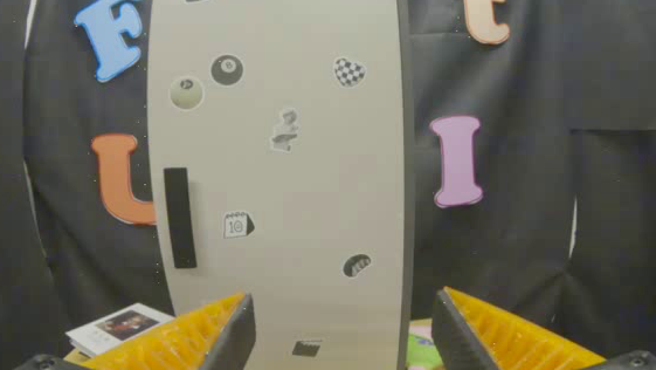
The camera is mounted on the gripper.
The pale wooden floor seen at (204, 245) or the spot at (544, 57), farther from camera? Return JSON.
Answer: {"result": null}
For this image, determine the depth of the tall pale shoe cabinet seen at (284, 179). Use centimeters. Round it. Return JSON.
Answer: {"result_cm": 52}
